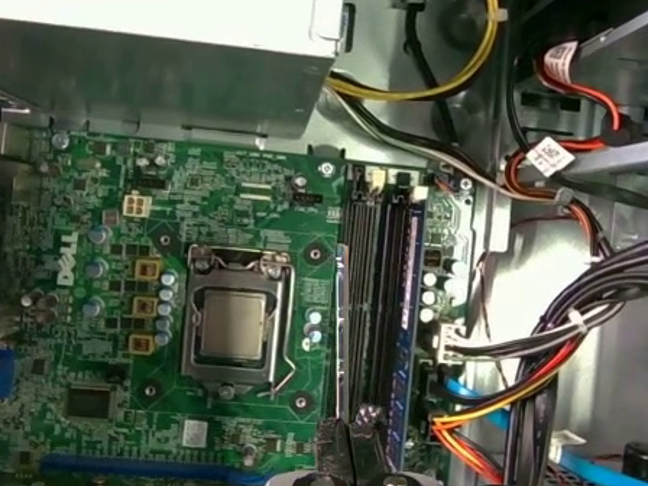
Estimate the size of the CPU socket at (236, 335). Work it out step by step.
Actual span ≈ 7.0 cm
Opposite edges: (234, 391), (241, 249)
Span in the image = √((241 - 234)² + (391 - 249)²) = 142 px
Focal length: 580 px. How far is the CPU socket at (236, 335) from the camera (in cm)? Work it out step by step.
Depth = focal length · actual span / span in the image = 580 · 7.0 / 142 = 28.6 cm
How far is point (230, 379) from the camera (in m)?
0.28
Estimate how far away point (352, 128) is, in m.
0.30
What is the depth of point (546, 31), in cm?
26.8
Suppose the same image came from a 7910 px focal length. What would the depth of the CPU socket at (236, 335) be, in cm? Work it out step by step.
Depth = focal length · actual span / span in the image = 7910 · 7.0 / 142 = 389.9 cm
